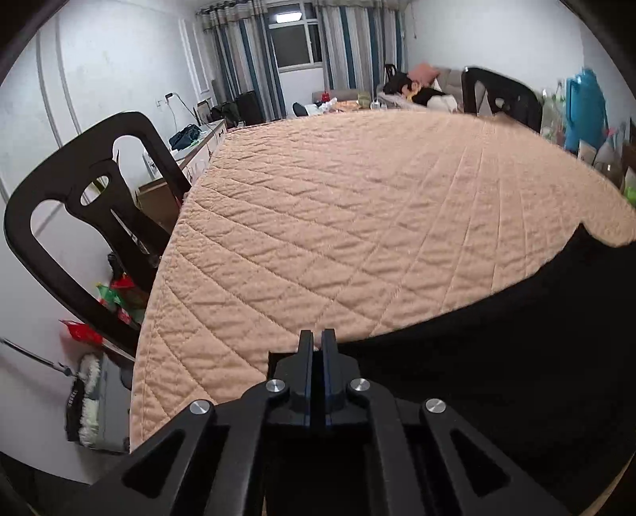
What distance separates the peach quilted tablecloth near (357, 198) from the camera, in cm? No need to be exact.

roughly 23 centimetres

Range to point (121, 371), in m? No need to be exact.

roughly 0.77 metres

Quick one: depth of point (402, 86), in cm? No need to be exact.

roughly 234 centimetres

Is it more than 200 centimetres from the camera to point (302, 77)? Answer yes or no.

yes

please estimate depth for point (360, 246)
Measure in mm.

roughly 183 millimetres

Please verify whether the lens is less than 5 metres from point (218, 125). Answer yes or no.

yes

